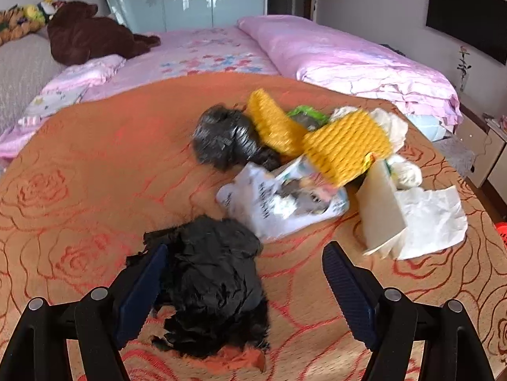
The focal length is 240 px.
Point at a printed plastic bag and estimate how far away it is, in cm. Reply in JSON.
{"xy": [276, 205], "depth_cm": 14.3}
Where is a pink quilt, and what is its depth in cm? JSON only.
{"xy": [309, 52], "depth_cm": 66.6}
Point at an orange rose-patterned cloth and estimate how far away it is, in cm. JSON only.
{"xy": [110, 171], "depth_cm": 20.8}
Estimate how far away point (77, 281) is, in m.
0.127
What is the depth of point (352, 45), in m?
0.833
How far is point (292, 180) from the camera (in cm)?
16.5
